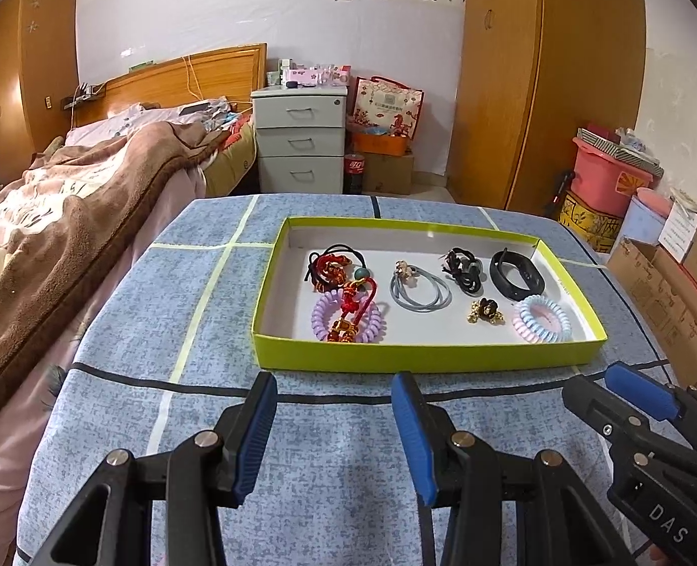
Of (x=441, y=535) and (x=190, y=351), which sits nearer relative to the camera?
(x=441, y=535)

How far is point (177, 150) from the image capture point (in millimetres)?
694

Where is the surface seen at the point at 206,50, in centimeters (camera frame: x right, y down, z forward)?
(-77.0, -132.8, 124.2)

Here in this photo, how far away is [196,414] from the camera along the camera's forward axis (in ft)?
0.530

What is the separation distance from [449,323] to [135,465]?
22.5 centimetres

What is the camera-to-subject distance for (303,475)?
0.142 metres

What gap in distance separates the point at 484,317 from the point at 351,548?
197mm

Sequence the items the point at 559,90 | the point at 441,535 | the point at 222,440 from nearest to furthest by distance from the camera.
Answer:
the point at 222,440 < the point at 441,535 < the point at 559,90

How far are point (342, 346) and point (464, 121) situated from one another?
1.593 m

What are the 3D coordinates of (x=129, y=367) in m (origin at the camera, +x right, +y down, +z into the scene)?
(-0.159, 0.060, 0.179)

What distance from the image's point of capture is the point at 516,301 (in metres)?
0.260

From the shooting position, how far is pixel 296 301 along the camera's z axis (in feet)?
0.806

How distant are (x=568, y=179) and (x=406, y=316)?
1.070 meters

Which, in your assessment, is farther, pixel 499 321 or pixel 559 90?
pixel 559 90

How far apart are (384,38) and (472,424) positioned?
1.783 meters

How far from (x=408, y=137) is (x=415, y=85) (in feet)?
1.104

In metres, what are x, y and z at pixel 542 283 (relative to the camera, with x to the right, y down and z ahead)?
(0.190, -0.002, 0.261)

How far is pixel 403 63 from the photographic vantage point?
53.48 inches

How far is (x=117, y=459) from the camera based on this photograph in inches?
2.19

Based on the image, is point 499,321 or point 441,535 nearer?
point 441,535

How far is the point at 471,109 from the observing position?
1.262 metres

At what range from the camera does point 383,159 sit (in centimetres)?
151.2

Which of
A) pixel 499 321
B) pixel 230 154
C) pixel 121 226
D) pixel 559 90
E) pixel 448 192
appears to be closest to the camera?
pixel 499 321
